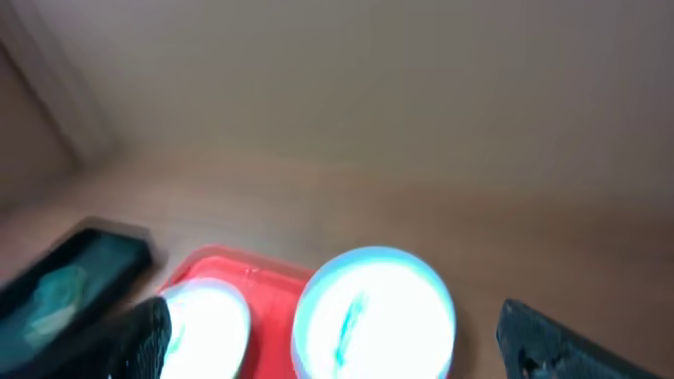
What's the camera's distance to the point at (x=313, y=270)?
About 503 mm.
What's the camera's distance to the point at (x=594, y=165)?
About 502 mm.
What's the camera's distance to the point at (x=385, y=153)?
About 635 mm.
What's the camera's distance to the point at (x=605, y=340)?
About 364 mm.
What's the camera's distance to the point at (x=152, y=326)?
About 86 mm.
